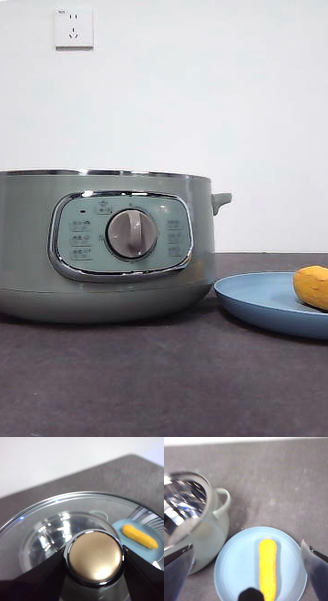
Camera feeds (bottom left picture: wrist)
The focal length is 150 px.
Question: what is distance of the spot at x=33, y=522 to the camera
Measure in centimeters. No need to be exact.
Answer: I'd say 18 cm.

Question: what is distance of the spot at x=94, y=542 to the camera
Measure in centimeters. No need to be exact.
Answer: I'd say 10 cm.

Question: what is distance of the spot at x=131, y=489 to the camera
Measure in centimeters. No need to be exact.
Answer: I'd say 76 cm.

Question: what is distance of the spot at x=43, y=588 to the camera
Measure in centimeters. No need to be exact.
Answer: I'd say 8 cm.

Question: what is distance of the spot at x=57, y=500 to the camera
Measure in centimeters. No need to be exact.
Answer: I'd say 19 cm.

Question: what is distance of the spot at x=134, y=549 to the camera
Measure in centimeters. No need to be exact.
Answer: I'd say 53 cm.

